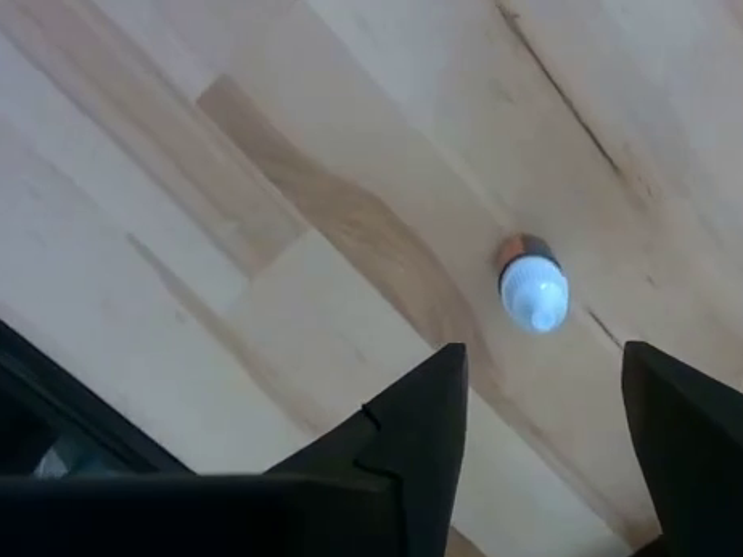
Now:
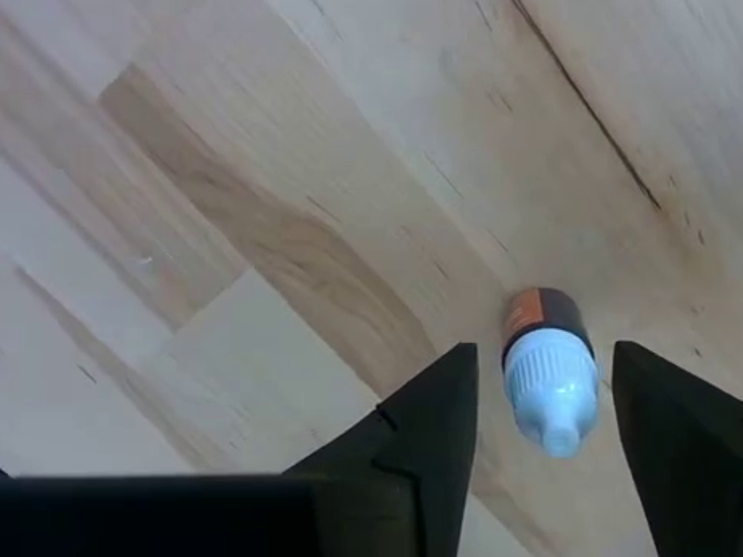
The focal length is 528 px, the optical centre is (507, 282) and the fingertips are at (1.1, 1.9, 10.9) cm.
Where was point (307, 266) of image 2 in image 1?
[355, 224]
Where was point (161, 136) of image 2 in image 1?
[244, 127]
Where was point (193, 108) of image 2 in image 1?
[270, 106]
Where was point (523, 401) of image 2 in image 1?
[516, 301]
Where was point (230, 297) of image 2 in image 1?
[295, 250]
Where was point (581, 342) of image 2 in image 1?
[555, 265]
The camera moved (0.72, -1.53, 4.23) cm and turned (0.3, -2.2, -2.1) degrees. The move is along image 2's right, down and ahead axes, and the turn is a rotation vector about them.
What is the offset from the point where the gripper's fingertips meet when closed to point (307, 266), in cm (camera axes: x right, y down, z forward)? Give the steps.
In image 1: (355, 224)
Lens distortion: small
Corrected for the turn = (355, 224) rotated by (-0.3, 2.2, 2.1) degrees = (379, 222)
Parallax in x = 379 - 307 = 72 px
Pixels from centre = 379 - 507 = -128 px
Depth = (focal length * move right - pixels from centre * move ahead) / parallax = (528 * 0.72 - (-128) * 4.23) / 72 = (380.16 - (-541.44)) / 72 = 921.6 / 72 = 12.8 cm
Right of the camera = (x - centre x) * depth / focal length = (307 - 507) * 12.8 / 528 = -4.8 cm
Down from the camera = (y - centre y) * depth / focal length = (266 - 282) * 12.8 / 528 = -0.4 cm
From the fingertips = (right, down, depth) - fingertips = (-4.8, -0.4, 12.8) - (1.1, 1.9, 10.9) = (-5.9, -2.3, 1.9) cm
Between the fingers? no
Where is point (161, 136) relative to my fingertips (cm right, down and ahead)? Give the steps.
In image 1: (244, 127)
Lens distortion: small
Corrected for the turn = (244, 127) rotated by (-0.3, 2.2, 2.1) degrees = (275, 124)
Parallax in x = 275 - 161 = 114 px
Pixels from centre = 275 - 507 = -232 px
Depth = (focal length * move right - pixels from centre * move ahead) / parallax = (528 * 0.72 - (-232) * 4.23) / 114 = (380.16 - (-981.36)) / 114 = 1361.52 / 114 = 11.9 cm
Right of the camera = (x - centre x) * depth / focal length = (161 - 507) * 11.9 / 528 = -7.8 cm
Down from the camera = (y - centre y) * depth / focal length = (136 - 282) * 11.9 / 528 = -3.3 cm
From the fingertips = (right, down, depth) - fingertips = (-7.8, -3.3, 11.9) - (1.1, 1.9, 10.9) = (-8.9, -5.2, 1.0) cm
Between the fingers? no
